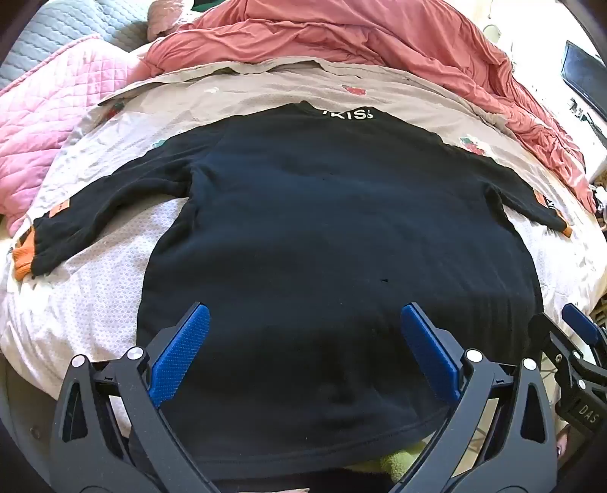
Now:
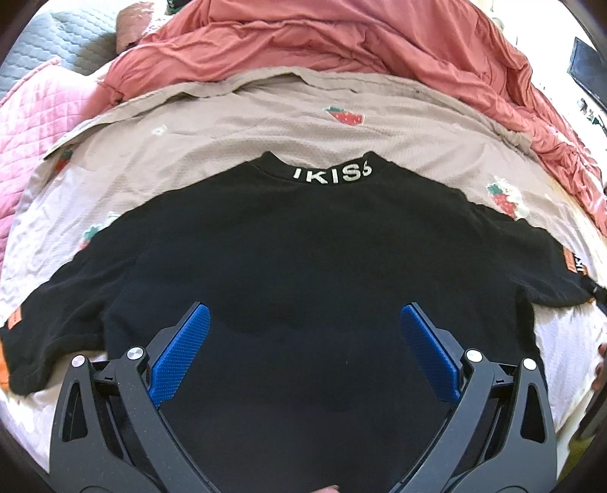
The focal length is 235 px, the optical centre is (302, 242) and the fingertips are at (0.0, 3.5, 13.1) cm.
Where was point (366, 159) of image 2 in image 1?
[369, 109]
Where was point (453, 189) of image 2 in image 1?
[431, 132]
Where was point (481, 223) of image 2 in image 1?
[454, 151]
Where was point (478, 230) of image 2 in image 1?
[451, 154]
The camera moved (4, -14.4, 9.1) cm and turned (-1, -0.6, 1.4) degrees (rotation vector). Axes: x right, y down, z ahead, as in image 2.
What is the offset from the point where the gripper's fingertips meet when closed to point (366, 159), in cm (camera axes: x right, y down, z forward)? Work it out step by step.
In image 1: (369, 109)
Lens distortion: too large to triangulate
Estimated depth ≈ 25.7 cm
Right of the camera ≈ 7.5 cm
Down from the camera ≈ -9.8 cm
From the fingertips = (right, down, depth) − fingertips = (7.5, -9.8, 25.7) − (0.0, 3.5, 13.1) = (7.5, -13.3, 12.6) cm
Would the fingertips close on that exact spot? no
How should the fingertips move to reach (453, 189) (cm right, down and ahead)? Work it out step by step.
In image 1: (431, 132)
Lens distortion: too large to triangulate
Estimated depth ≈ 24.9 cm
Right of the camera ≈ 19.3 cm
Down from the camera ≈ -6.8 cm
From the fingertips = (right, down, depth) − fingertips = (19.3, -6.8, 24.9) − (0.0, 3.5, 13.1) = (19.3, -10.3, 11.8) cm
Would the fingertips close on that exact spot? no
